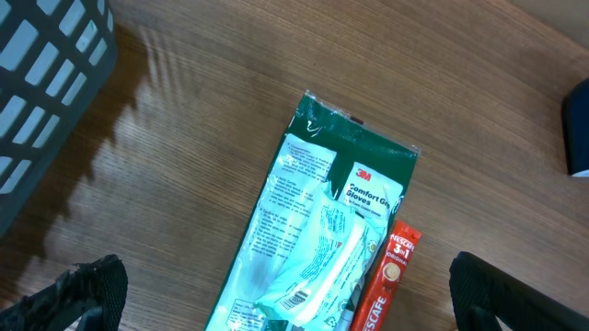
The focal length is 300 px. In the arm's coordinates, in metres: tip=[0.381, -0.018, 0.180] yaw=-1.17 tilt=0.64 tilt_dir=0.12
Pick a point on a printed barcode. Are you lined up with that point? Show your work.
Printed barcode: pixel (297, 299)
Where the gripper would land if it went straight down: (254, 233)
Gap right in the image ≈ 0.034 m
Gap up in the image ≈ -0.051 m
Image right, in the arm's axes = (cos(yaw), sin(yaw)) = (cos(-1.17), sin(-1.17)) = (0.390, -0.921)
Image up, in the arm's axes = (-sin(yaw), cos(yaw)) = (0.921, 0.390)
Move = gap right · image right + gap up · image up = 0.034 · (0.390, -0.921) + (-0.051) · (0.921, 0.390) = (-0.034, -0.051) m
Target = tip + move = (0.381, -0.018) + (-0.034, -0.051) = (0.347, -0.069) m
Distance to move = √((-0.034)² + (-0.051)²) = 0.061 m
Lined up (within 0.02 m)? 0.061 ≥ 0.02, so no
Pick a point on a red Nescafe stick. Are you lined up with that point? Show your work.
Red Nescafe stick: pixel (403, 239)
Where the gripper would land if it went straight down: (254, 233)
Gap right in the image ≈ 0.151 m
Gap up in the image ≈ -0.008 m
Image right, in the arm's axes = (cos(yaw), sin(yaw)) = (cos(-1.17), sin(-1.17)) = (0.390, -0.921)
Image up, in the arm's axes = (-sin(yaw), cos(yaw)) = (0.921, 0.390)
Move = gap right · image right + gap up · image up = 0.151 · (0.390, -0.921) + (-0.008) · (0.921, 0.390) = (0.052, -0.142) m
Target = tip + move = (0.381, -0.018) + (0.052, -0.142) = (0.433, -0.160) m
Distance to move = √(0.052² + (-0.142)²) = 0.151 m
Lined up (within 0.02 m)? 0.151 ≥ 0.02, so no
